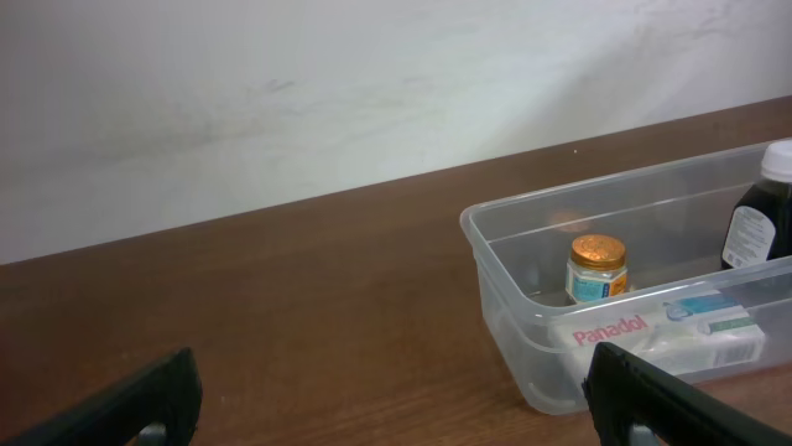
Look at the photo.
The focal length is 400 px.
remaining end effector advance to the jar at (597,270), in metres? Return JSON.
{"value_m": 0.192}
